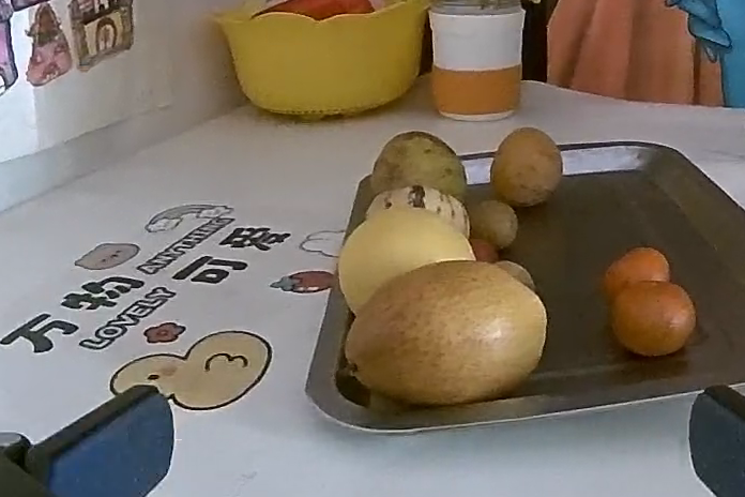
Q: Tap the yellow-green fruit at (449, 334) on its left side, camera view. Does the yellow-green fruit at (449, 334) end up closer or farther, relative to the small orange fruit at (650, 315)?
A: closer
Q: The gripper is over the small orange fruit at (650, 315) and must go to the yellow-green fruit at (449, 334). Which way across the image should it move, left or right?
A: left
